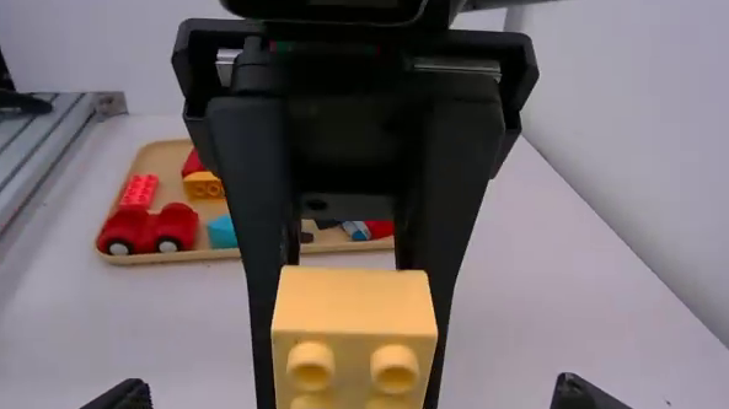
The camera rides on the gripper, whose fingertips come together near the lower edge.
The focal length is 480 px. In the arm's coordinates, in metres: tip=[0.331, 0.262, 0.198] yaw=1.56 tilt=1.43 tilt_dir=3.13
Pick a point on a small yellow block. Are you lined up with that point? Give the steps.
Small yellow block: at (354, 308)
Where the gripper would land if lowered straight down: (350, 403)
Error right in the image ≈ 0.001 m
Error up in the image ≈ 0.011 m
Image right, in the arm's axes = (cos(yaw), sin(yaw)) = (cos(1.56), sin(1.56)) = (0.011, 1.000)
Image up, in the arm's axes = (-sin(yaw), cos(yaw)) = (-1.000, 0.011)
Move = error right · image right + error up · image up = 0.001 · (0.011, 1.000) + 0.011 · (-1.000, 0.011) = (-0.011, 0.001) m
Goal = tip + move = (0.331, 0.262) + (-0.011, 0.001) = (0.320, 0.263) m
Length of the move = √((-0.011)² + 0.001²) = 0.011 m
Lined up (within 0.02 m)? 0.011 < 0.02, so yes
